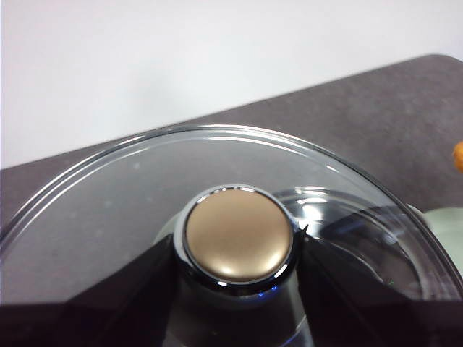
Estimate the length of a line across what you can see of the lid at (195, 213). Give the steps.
Physical size ~ 20.1 cm
Edge pixels: (15, 216), (410, 211)
Apparent size = sqrt((410 - 15)**2 + (216 - 211)**2) = 395 px
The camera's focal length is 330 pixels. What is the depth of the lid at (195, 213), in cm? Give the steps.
Depth = focal length * physical size / apparent size = 330 * 20.1 / 395 = 16.8 cm
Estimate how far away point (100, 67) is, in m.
0.658
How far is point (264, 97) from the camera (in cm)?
84.7
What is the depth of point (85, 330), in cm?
6.4
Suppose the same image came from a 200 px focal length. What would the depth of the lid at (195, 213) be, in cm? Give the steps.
Depth = focal length * physical size / apparent size = 200 * 20.1 / 395 = 10.2 cm
